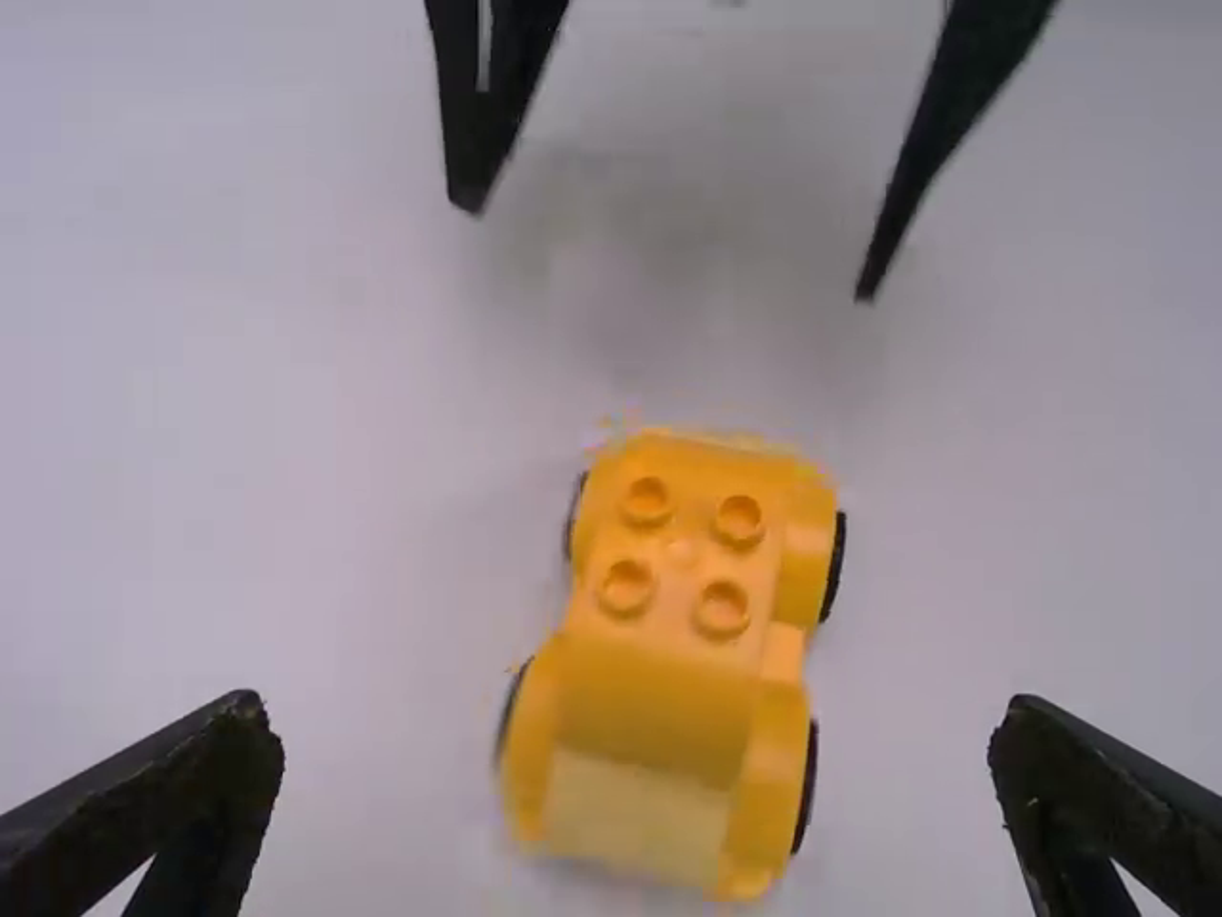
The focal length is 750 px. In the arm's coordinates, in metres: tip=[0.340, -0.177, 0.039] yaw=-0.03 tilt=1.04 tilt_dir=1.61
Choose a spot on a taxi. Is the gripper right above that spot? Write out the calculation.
Taxi: pixel (673, 660)
Where the gripper would land: (660, 795)
Error right in the picture: about 0.004 m
Error up in the picture: about 0.019 m
Picture right, in the arm's axes = (cos(yaw), sin(yaw)) = (cos(-0.03), sin(-0.03)) = (1.000, -0.030)
Picture up, in the arm's axes = (-sin(yaw), cos(yaw)) = (0.030, 1.000)
Move = error right * picture right + error up * picture up = 0.004 * (1.000, -0.030) + 0.019 * (0.030, 1.000) = (0.005, 0.019) m
Target = tip + move = (0.340, -0.177) + (0.005, 0.019) = (0.345, -0.158) m
Distance to move = sqrt(0.005^2 + 0.019^2) = 0.01965 m
Lined up (within 0.02 m)? 0.01965 < 0.02, so yes
